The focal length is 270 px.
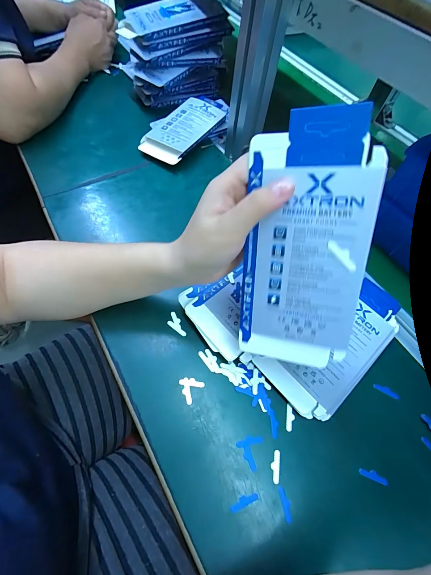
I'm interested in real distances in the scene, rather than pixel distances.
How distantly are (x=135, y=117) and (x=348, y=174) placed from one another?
18.39 inches

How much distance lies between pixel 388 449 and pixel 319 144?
29.2 cm

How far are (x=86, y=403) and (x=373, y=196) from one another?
422mm

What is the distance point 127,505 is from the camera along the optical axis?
0.332m

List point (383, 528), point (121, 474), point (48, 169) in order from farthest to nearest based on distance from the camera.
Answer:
1. point (48, 169)
2. point (121, 474)
3. point (383, 528)

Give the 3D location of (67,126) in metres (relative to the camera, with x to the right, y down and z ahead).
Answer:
(-0.262, -0.285, 0.478)

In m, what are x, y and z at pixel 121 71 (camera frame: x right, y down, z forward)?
(-0.199, -0.457, 0.571)

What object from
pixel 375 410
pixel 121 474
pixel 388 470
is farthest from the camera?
pixel 121 474

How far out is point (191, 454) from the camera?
25.5 centimetres

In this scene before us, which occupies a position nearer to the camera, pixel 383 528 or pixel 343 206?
pixel 343 206

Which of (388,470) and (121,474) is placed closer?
(388,470)

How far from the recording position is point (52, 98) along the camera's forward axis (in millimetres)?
449

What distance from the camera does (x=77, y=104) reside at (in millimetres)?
510

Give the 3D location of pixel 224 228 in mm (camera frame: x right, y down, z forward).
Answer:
(7, -43, 197)

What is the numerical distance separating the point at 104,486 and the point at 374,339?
0.385 m

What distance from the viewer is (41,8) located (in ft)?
1.923

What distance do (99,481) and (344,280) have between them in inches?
15.49

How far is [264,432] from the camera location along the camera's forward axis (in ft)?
0.878

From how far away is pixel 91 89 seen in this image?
55.1 centimetres

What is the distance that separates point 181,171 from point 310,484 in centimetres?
44.1

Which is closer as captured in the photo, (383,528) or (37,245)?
(383,528)

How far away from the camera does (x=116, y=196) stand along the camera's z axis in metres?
0.408

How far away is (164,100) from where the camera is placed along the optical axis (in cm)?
51.1
